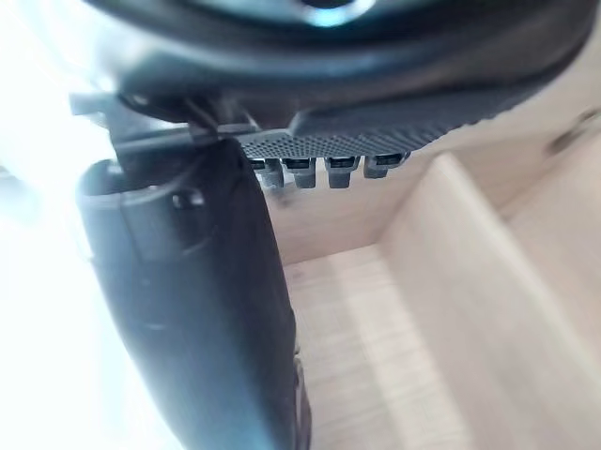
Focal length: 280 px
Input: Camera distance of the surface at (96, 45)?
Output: roughly 46 mm
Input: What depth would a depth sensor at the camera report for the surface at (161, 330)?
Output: roughly 53 mm
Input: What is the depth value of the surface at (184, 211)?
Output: roughly 47 mm
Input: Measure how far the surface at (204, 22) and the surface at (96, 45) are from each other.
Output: roughly 20 mm
